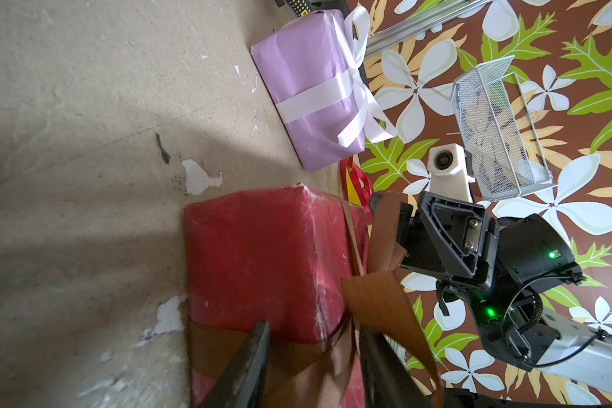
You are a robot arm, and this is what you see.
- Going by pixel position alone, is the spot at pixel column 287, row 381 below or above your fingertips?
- The spot at pixel column 287, row 381 appears below the fingertips in the image.
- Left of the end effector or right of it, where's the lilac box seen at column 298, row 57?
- Confirmed: left.
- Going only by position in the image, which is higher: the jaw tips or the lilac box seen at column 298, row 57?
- The lilac box seen at column 298, row 57 is higher in the image.
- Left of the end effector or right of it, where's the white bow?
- Confirmed: right.
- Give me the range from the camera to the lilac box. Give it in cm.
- It's roughly 21.6 cm from the lens.
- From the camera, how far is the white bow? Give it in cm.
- Close to 22.9 cm.
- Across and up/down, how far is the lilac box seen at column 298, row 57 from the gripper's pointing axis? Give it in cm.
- You'd move 1.9 cm to the left and 10.5 cm up.
